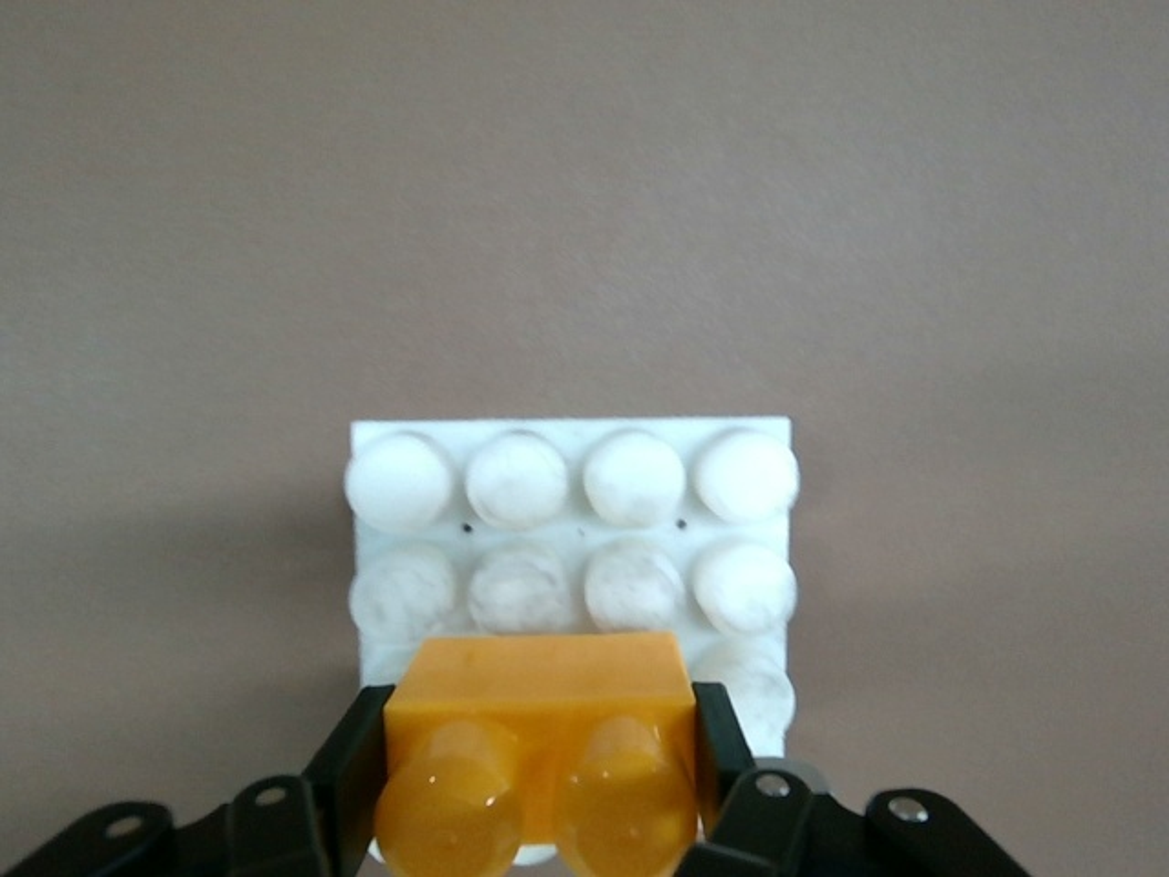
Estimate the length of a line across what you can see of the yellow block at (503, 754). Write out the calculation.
True size: about 5.9 cm
Endpoints: (388, 754), (693, 754)
Size in the image = 693 - 388 = 305 px
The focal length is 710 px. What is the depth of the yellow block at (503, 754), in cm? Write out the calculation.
Depth = focal length * true size / size in the image = 710 * 5.9 / 305 = 13.7 cm
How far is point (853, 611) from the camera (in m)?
0.22
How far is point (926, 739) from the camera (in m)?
0.23
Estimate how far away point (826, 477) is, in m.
0.22
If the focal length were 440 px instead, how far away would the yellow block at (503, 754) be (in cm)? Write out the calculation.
Depth = focal length * true size / size in the image = 440 * 5.9 / 305 = 8.5 cm
